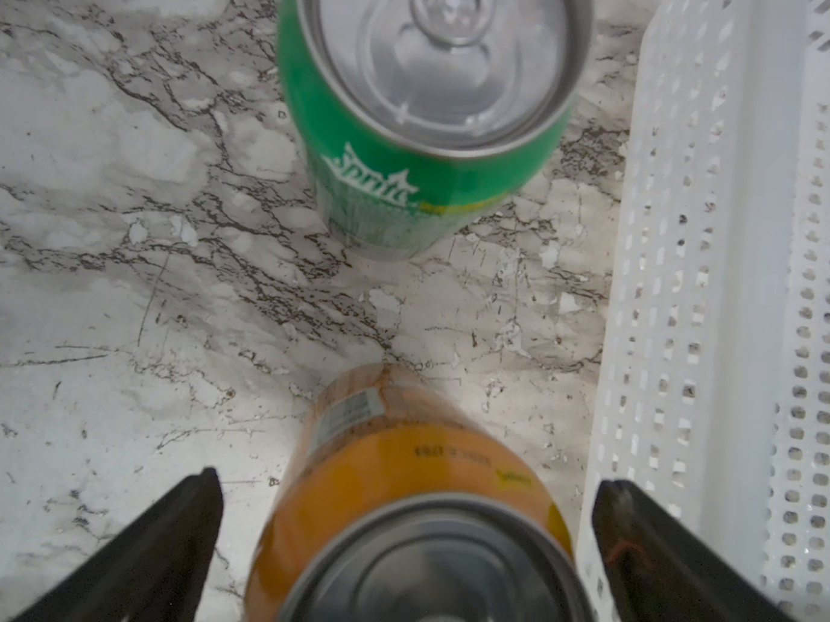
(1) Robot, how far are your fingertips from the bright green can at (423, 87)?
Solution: Distance is 83 mm.
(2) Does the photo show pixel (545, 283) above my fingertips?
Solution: Yes.
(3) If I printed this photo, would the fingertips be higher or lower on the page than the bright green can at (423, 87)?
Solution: In the photo, the fingertips appear lower than the bright green can at (423, 87).
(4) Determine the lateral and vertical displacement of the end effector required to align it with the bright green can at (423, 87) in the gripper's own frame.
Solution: It's 3 mm to the right and 82 mm up.
